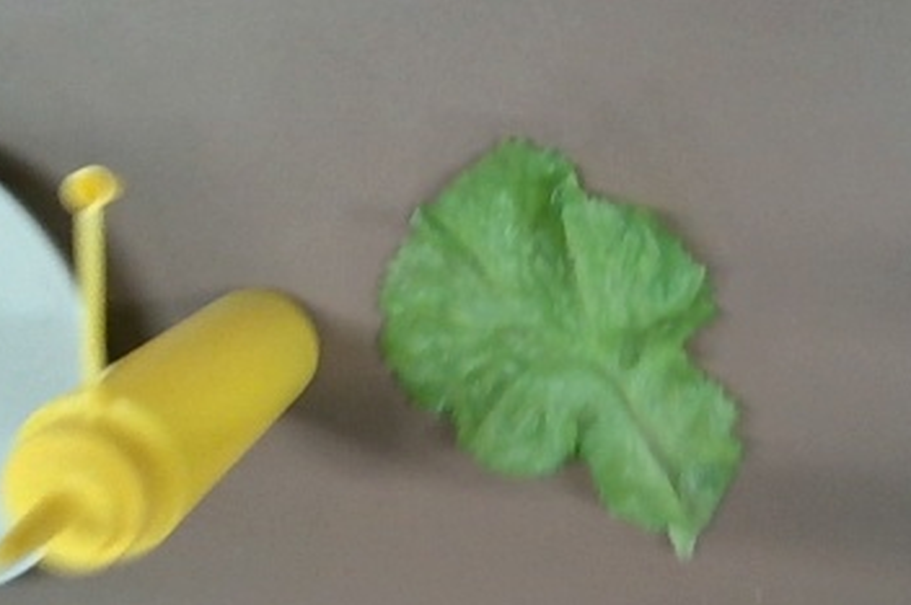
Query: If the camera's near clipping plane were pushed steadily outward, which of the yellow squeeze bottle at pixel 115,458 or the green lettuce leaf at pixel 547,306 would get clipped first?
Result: the yellow squeeze bottle
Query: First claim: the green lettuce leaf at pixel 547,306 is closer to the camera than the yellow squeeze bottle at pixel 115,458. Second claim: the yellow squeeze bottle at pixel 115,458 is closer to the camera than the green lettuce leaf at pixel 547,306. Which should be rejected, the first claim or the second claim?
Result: the first claim
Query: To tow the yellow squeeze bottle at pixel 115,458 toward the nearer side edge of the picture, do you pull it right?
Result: no
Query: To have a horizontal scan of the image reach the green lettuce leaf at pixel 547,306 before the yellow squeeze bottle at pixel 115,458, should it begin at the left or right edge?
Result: right
